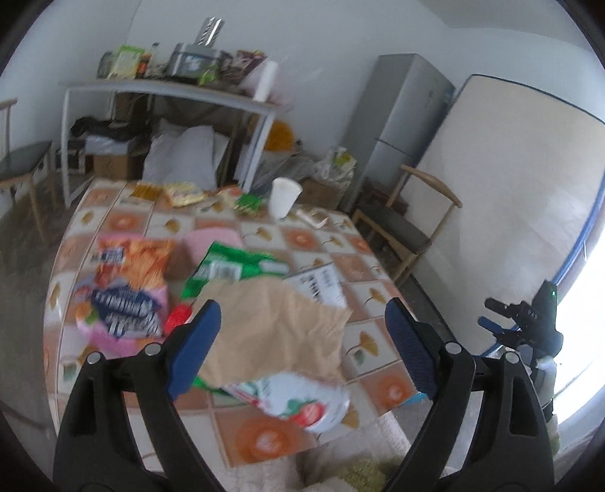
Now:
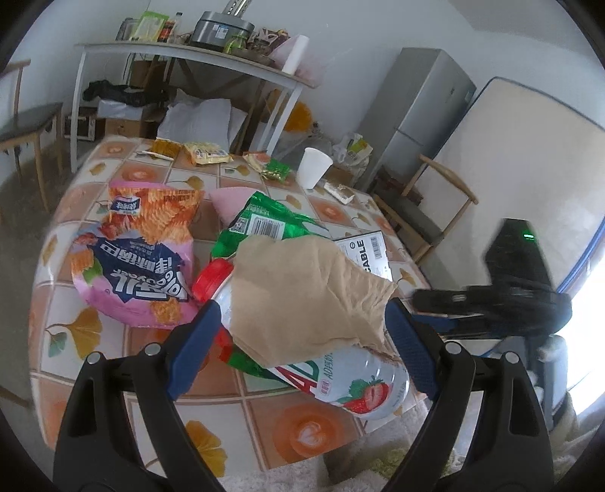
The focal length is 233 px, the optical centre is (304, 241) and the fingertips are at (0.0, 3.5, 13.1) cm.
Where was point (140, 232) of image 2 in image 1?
[126, 279]
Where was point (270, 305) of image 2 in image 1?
[225, 337]
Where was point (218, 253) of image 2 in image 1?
[187, 296]
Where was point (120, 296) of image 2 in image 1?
[113, 336]
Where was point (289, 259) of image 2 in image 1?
[243, 298]
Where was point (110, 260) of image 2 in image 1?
[104, 307]
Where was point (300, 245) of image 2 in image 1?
[253, 285]
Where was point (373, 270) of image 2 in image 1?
[325, 300]
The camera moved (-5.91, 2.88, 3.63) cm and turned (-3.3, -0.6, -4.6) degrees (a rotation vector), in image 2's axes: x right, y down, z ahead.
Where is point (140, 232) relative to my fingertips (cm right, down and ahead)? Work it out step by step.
Same point in image 1: (126, 279)
Lens distortion: too large to triangulate
Estimated depth ≈ 21.3 cm
Right of the camera ≈ -18.2 cm
Down from the camera ≈ -1.0 cm
Offset = (right, down, depth) − fingertips = (-18.2, -1.0, 21.3) − (0.0, 3.5, 13.1) = (-18.2, -4.5, 8.2) cm
Between the fingers? no
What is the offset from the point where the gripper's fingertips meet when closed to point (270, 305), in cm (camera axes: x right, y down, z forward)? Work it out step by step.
Same point in image 1: (225, 337)
Lens distortion: too large to triangulate
Estimated depth ≈ 16.2 cm
Right of the camera ≈ -2.4 cm
Down from the camera ≈ 4.6 cm
Offset = (right, down, depth) − fingertips = (-2.4, 4.6, 16.2) − (0.0, 3.5, 13.1) = (-2.4, 1.1, 3.1) cm
Between the fingers? no
